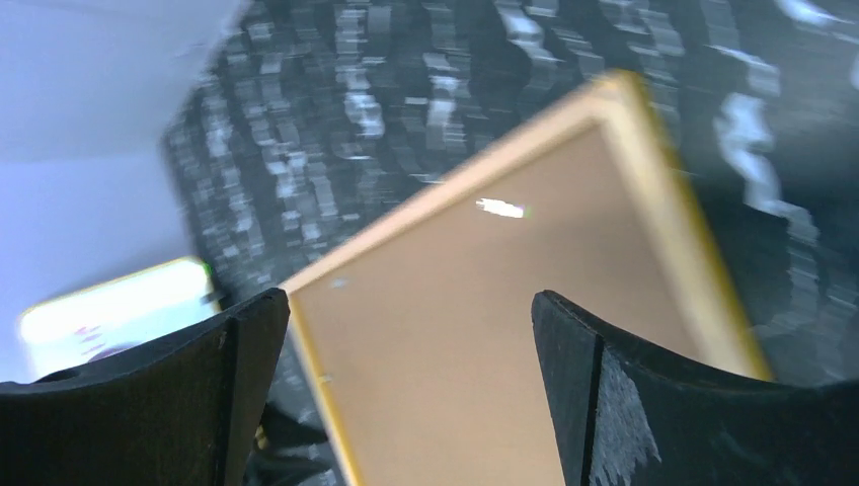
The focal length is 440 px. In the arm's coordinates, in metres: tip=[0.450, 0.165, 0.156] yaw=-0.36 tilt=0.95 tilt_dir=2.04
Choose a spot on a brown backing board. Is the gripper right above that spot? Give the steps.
Brown backing board: at (412, 334)
Going straight down, the gripper lands at: (592, 228)
Gap right in the image ≈ -0.149 m
Gap up in the image ≈ -0.120 m
Image right, in the arm's axes = (cos(yaw), sin(yaw)) = (cos(-0.36), sin(-0.36)) = (0.936, -0.352)
Image up, in the arm's axes = (-sin(yaw), cos(yaw)) = (0.352, 0.936)
Move = gap right × image right + gap up × image up = -0.149 × (0.936, -0.352) + (-0.120) × (0.352, 0.936) = (-0.182, -0.060) m
Target = tip + move = (0.450, 0.165) + (-0.182, -0.060) = (0.268, 0.105) m
Length of the move = √((-0.182)² + (-0.060)²) = 0.192 m
Lined up (within 0.02 m)? 0.192 ≥ 0.02, so no
